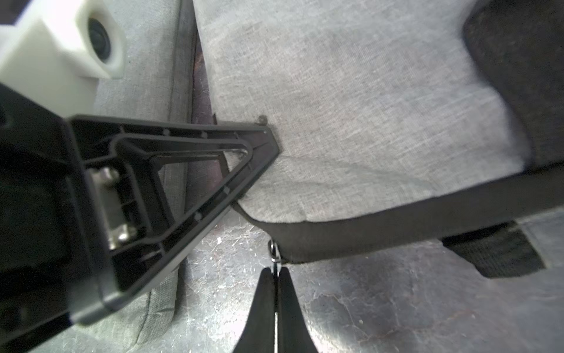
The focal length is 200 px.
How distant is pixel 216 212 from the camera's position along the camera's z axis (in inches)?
3.50

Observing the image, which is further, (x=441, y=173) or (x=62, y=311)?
(x=441, y=173)

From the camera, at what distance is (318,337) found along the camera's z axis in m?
0.118

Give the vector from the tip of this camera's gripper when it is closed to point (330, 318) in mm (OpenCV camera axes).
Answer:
(31, 30, 22)

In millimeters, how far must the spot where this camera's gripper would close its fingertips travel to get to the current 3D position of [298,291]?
40

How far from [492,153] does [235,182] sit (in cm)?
11.0

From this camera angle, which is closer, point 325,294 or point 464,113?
point 464,113

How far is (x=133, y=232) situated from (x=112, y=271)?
0.013 m

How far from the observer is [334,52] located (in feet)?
0.346

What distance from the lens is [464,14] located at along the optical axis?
9.2 cm

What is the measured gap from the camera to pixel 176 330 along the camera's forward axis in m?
0.156

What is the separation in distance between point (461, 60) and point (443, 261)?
0.091 metres

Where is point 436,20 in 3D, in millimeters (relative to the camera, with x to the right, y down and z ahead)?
(76, -68, 94)

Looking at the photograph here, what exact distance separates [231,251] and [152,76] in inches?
6.33

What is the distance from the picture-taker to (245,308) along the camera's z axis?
5.44 inches

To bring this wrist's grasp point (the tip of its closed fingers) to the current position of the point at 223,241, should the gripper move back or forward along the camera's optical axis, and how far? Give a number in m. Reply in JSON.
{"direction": "forward", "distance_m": 0.061}

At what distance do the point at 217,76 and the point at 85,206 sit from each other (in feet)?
0.314

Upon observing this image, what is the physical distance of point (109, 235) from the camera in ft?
0.215

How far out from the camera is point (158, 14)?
200 millimetres

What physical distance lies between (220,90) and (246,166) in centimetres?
5.4

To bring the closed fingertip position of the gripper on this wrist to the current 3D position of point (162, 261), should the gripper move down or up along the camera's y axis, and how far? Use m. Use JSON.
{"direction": "up", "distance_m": 0.020}

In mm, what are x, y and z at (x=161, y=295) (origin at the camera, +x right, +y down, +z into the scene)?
(-83, 82, 141)

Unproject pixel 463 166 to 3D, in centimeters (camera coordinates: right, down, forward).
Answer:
(7.8, -0.3, 8.2)

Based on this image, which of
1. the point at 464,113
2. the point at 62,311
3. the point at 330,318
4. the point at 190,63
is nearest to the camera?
the point at 62,311

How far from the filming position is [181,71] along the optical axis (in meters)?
0.193

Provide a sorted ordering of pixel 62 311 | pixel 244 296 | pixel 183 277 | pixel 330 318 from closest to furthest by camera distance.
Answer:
pixel 62 311, pixel 330 318, pixel 244 296, pixel 183 277

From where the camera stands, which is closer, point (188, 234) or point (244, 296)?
point (188, 234)
